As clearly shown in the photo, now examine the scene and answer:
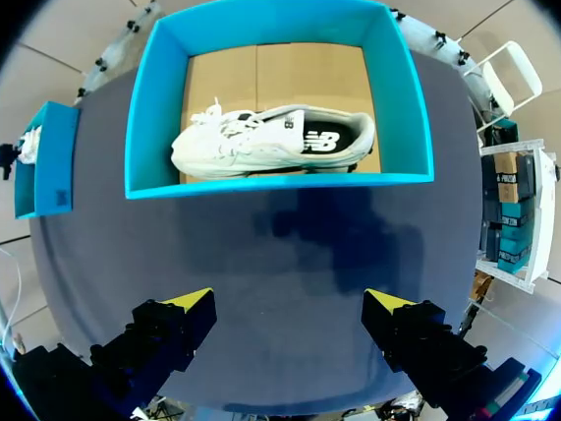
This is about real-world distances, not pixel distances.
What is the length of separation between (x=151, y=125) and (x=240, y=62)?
204mm

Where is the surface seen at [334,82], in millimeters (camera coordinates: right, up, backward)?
(95, 234, -314)

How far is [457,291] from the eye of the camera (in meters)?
0.341

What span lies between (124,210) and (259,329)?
0.373 m

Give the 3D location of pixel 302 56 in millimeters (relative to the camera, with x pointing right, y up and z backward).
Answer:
(37, 291, -311)

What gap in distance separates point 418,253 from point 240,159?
0.364 meters

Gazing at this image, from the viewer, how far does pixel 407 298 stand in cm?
34.5

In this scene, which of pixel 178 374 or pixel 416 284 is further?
pixel 178 374

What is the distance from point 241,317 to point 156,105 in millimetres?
399

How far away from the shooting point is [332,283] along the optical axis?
347 millimetres

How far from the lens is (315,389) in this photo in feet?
1.215

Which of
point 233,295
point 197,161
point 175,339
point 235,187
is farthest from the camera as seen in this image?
point 233,295

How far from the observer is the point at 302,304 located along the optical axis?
0.352 metres

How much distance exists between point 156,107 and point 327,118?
255mm

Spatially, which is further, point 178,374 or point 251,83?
point 178,374

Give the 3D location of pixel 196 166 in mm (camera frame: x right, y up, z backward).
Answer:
(-117, 61, -269)

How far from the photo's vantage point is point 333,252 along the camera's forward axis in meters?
0.342

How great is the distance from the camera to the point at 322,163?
237mm

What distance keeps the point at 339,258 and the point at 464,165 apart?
359 mm

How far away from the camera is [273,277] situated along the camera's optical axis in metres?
0.349

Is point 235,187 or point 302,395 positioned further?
point 302,395

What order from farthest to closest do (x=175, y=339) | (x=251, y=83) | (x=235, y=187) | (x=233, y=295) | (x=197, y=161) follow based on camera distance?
(x=233, y=295)
(x=251, y=83)
(x=197, y=161)
(x=235, y=187)
(x=175, y=339)

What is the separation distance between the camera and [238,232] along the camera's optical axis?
1.129 feet
